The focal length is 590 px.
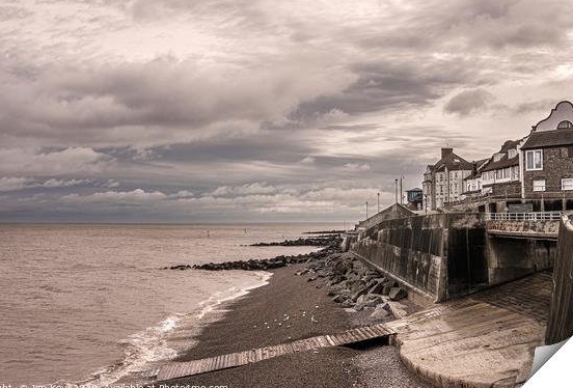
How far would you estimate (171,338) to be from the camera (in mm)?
21160

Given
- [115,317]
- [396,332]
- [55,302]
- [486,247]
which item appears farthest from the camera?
[55,302]

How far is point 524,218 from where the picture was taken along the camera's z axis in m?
17.0

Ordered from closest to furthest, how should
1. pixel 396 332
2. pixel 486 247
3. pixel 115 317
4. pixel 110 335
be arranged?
pixel 396 332, pixel 486 247, pixel 110 335, pixel 115 317

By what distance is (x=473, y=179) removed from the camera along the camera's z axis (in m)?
53.4

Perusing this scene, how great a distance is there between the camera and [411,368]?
41.9 ft

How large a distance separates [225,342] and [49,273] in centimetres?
3362

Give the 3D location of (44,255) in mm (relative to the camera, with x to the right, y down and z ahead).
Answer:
(-28685, 7315, 68860)

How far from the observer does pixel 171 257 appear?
67.1 metres

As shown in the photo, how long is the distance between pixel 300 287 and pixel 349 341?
15.3 metres

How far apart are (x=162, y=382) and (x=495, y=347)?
25.6 ft

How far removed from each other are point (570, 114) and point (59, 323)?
25.2m

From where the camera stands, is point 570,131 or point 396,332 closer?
point 396,332

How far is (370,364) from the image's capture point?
44.5 feet

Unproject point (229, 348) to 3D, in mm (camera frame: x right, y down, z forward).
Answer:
(-1727, 4701, 17898)

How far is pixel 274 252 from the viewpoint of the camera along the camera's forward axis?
7568 cm

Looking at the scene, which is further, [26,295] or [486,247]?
[26,295]

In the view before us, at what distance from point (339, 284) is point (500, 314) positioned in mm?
13055

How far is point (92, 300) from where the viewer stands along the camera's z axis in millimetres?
32345

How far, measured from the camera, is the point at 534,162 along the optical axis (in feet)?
94.8

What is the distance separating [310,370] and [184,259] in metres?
51.1

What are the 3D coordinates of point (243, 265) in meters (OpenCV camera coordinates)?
(-3.88, 6.40, 52.80)

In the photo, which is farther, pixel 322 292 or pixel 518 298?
pixel 322 292
